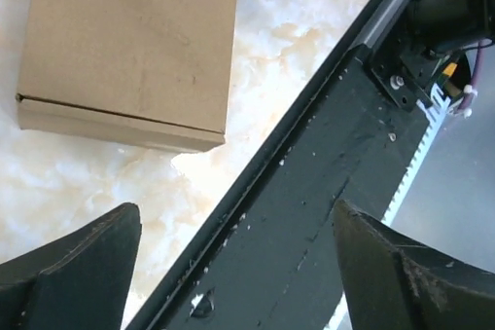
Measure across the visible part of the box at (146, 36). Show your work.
Actual span ≈ 10.1 cm
Endpoints: (28, 26), (231, 44)
Span in the image = √((231 - 28)² + (44 - 26)²) = 204 px
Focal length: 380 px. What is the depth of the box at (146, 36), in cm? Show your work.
Distance = focal length · actual span / span in the image = 380 · 10.1 / 204 = 18.8 cm
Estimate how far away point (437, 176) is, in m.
0.392
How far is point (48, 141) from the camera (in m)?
0.218
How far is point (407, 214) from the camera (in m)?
0.364
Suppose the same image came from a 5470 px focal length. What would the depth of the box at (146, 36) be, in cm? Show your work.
Distance = focal length · actual span / span in the image = 5470 · 10.1 / 204 = 270.8 cm
